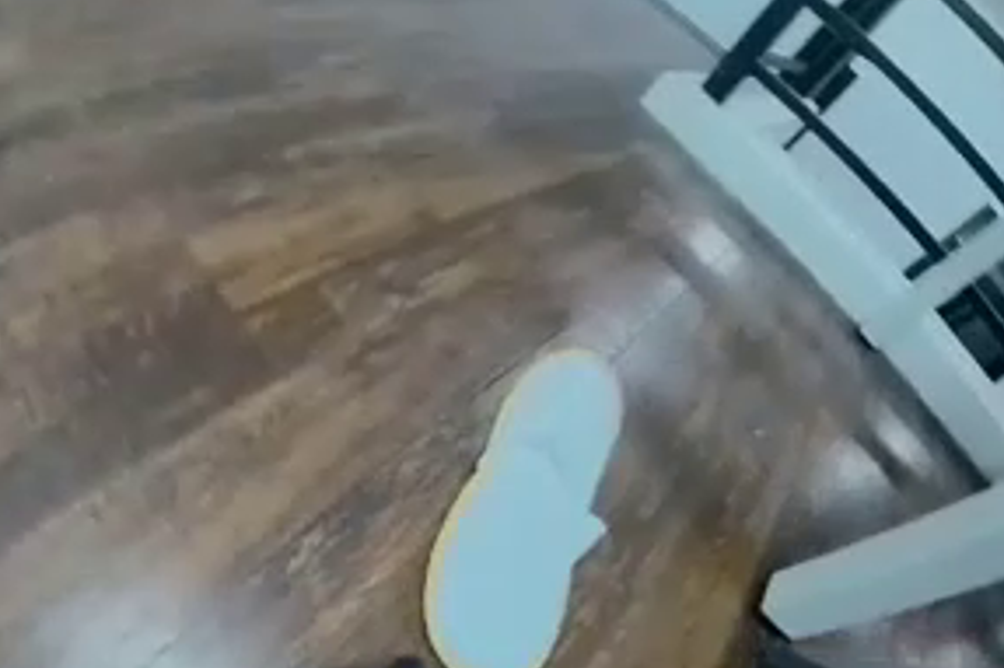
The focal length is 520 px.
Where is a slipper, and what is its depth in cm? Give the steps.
Position in the image: (512, 522)
Edges: (464, 489), (593, 544)
Size in the image = √((593 - 464)² + (544 - 489)²) = 140 px
Physical size ≈ 12.0 cm
Distance from the camera = focal length · physical size / size in the image = 520 · 12.0 / 140 = 44.6 cm
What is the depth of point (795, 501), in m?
0.640
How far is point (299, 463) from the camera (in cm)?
35.6
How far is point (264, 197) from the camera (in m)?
0.448
